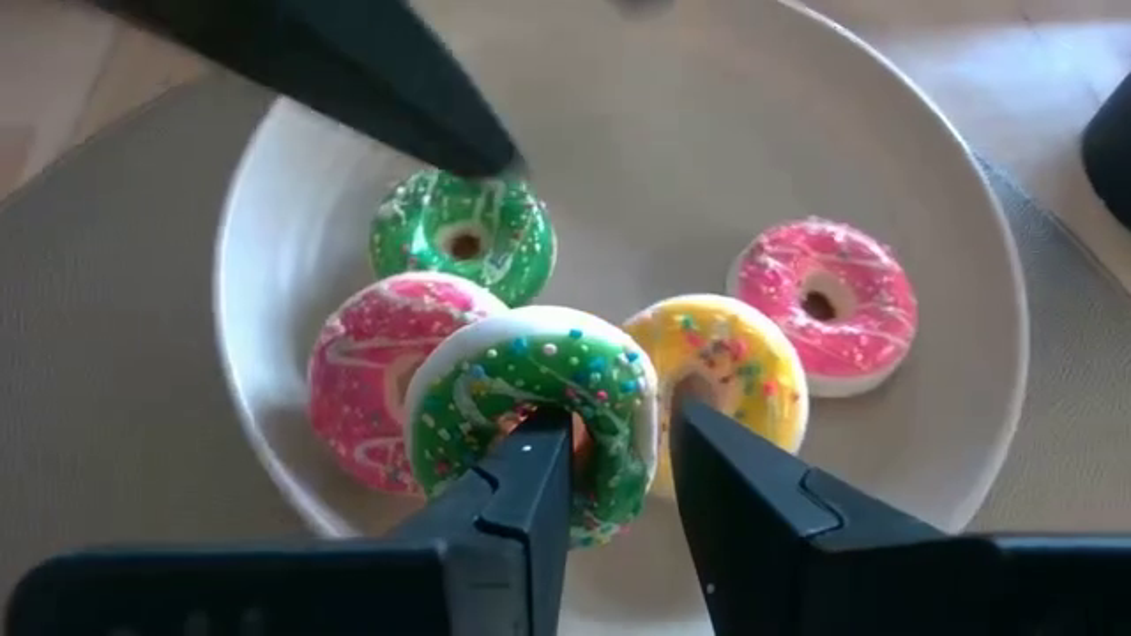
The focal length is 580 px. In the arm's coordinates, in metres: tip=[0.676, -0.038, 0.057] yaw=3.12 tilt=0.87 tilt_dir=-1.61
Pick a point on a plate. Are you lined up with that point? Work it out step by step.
Plate: at (919, 196)
Spot straight below the gripper: (628, 417)
Error right in the picture ≈ 0.089 m
Error up in the picture ≈ 0.073 m
Picture right, in the arm's axes = (cos(yaw), sin(yaw)) = (cos(3.12), sin(3.12)) = (-1.000, 0.022)
Picture up, in the arm's axes = (-sin(yaw), cos(yaw)) = (-0.022, -1.000)
Move = error right * picture right + error up * picture up = 0.089 * (-1.000, 0.022) + 0.073 * (-0.022, -1.000) = (-0.091, -0.071) m
Target = tip + move = (0.676, -0.038) + (-0.091, -0.071) = (0.585, -0.109) m
Length of the move = sqrt((-0.091)^2 + (-0.071)^2) = 0.115 m
Lined up (within 0.02 m)? 0.115 >= 0.02, so no
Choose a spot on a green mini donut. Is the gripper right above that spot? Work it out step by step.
Green mini donut: at (538, 366)
Spot straight below the gripper: (628, 417)
Error right in the picture ≈ -0.016 m
Error up in the picture ≈ 0.001 m
Picture right, in the arm's axes = (cos(yaw), sin(yaw)) = (cos(3.12), sin(3.12)) = (-1.000, 0.022)
Picture up, in the arm's axes = (-sin(yaw), cos(yaw)) = (-0.022, -1.000)
Move = error right * picture right + error up * picture up = -0.016 * (-1.000, 0.022) + 0.001 * (-0.022, -1.000) = (0.016, -0.001) m
Target = tip + move = (0.676, -0.038) + (0.016, -0.001) = (0.692, -0.039) m
Length of the move = sqrt(0.016^2 + (-0.001)^2) = 0.016 m
Lined up (within 0.02 m)? 0.016 < 0.02, so yes
